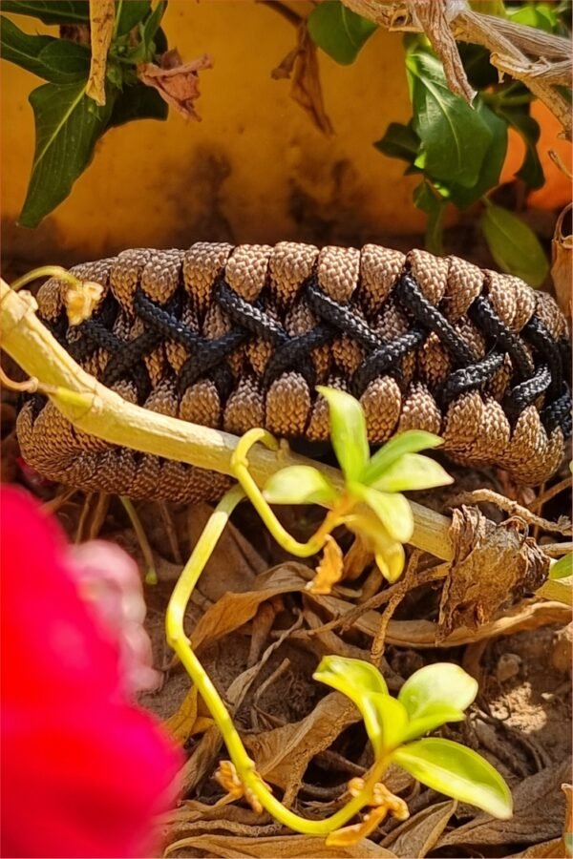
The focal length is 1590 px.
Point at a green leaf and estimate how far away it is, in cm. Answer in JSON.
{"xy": [61, 143], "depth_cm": 31.2}
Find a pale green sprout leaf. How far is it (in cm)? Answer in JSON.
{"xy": [456, 774], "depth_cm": 22.0}
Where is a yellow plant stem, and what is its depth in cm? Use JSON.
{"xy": [217, 701], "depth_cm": 21.8}
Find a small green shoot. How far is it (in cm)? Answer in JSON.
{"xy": [361, 486], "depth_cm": 21.3}
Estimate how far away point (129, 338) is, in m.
0.26
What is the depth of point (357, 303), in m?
0.26
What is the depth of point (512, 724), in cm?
29.5
